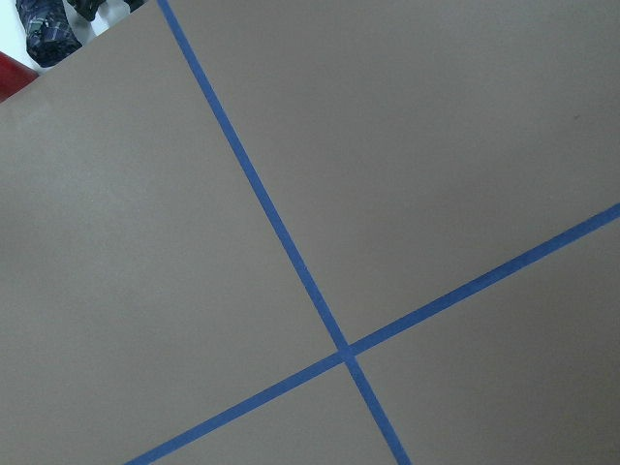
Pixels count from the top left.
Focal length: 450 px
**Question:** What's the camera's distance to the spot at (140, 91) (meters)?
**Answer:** approx. 0.450 meters

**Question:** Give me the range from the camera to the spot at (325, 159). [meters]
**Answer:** approx. 0.404 meters

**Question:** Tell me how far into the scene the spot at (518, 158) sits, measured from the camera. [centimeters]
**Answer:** approx. 37.0 centimeters

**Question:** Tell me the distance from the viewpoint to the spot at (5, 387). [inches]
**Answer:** approx. 17.6 inches

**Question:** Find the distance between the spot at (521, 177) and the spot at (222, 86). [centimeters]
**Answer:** approx. 28.2 centimeters

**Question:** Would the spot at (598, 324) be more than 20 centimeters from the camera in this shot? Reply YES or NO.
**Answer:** YES

